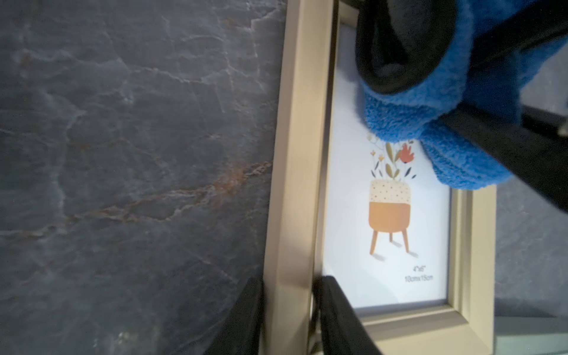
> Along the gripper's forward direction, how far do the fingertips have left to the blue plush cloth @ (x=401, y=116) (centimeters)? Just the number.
2.9
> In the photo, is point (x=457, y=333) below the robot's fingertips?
yes
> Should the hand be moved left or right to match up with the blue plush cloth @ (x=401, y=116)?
right
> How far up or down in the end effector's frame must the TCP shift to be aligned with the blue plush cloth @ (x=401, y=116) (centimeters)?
up: 7.0
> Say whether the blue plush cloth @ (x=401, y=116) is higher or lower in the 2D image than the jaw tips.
higher
